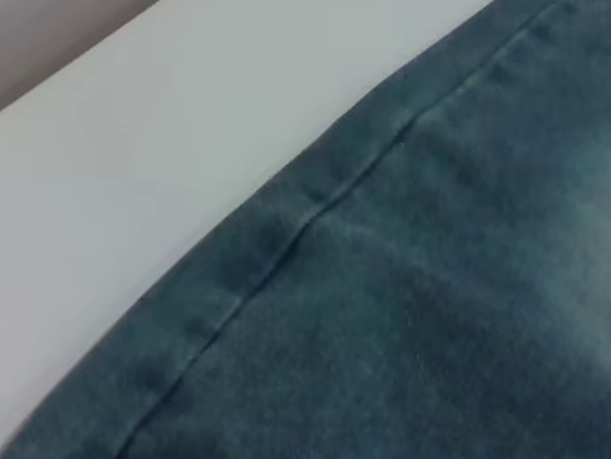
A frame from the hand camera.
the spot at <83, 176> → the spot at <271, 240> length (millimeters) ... 66
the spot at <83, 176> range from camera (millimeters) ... 360
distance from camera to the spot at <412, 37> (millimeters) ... 418
